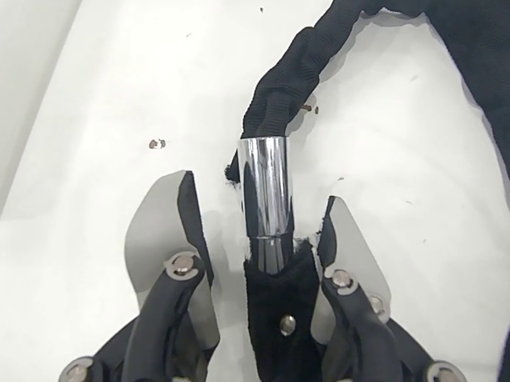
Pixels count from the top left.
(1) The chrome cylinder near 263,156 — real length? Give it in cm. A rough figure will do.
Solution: It's about 5 centimetres long.
